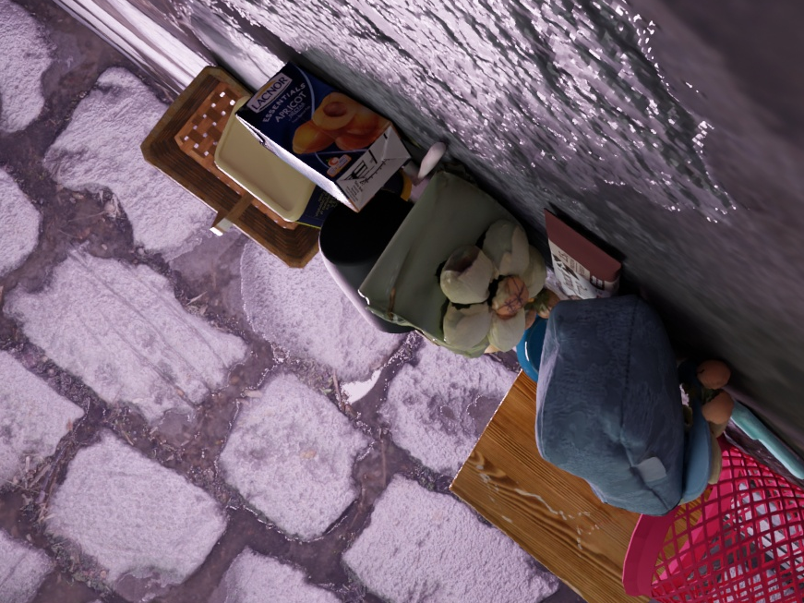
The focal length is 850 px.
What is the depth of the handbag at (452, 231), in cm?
61.5
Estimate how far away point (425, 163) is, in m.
0.597
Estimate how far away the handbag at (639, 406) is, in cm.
56.9
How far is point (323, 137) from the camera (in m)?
0.609
